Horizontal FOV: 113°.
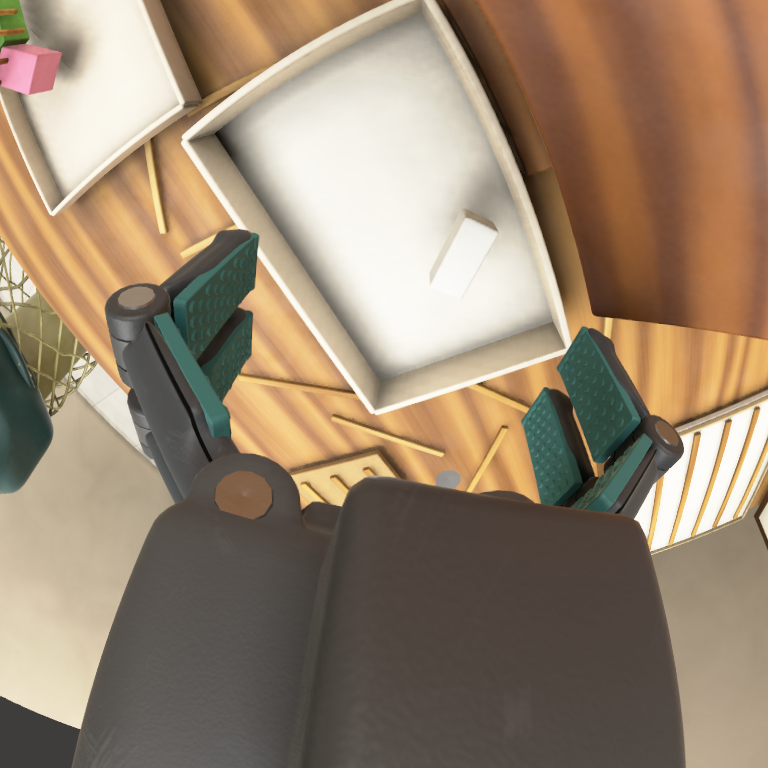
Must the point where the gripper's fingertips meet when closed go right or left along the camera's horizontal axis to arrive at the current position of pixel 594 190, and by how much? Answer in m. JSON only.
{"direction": "right", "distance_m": 0.052}

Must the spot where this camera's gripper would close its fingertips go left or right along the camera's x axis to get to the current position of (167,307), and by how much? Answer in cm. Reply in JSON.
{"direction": "left", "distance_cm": 5.7}

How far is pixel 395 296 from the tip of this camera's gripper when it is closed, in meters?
0.18

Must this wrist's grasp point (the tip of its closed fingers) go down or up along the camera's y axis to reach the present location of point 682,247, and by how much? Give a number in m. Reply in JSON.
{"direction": "up", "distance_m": 0.022}

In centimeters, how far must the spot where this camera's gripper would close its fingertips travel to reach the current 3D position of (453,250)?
10.2

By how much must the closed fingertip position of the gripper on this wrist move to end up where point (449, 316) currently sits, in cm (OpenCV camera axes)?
(4.4, -3.9, 17.5)

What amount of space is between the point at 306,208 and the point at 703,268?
250 millimetres

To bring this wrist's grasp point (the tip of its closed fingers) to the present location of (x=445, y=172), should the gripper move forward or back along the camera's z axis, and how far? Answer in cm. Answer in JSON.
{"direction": "forward", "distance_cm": 10.1}

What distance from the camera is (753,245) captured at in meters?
0.07

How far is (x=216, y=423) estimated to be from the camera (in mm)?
59

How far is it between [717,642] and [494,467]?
1941 millimetres

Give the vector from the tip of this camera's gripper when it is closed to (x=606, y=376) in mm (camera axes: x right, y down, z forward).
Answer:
(59, 14, -29)

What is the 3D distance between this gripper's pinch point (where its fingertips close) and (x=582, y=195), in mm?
74

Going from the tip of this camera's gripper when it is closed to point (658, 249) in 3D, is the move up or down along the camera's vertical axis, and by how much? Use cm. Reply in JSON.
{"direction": "up", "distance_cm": 2.3}

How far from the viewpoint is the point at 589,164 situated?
8.6 centimetres

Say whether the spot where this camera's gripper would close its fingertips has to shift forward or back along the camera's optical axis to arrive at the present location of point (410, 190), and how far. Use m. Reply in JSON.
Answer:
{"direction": "forward", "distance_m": 0.112}

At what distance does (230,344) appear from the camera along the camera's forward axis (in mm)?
118

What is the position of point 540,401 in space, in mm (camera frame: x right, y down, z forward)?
(61, 7, 144)

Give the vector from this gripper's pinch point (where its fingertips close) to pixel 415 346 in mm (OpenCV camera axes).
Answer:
(18, -16, 198)

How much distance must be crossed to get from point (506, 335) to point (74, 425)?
2036 mm
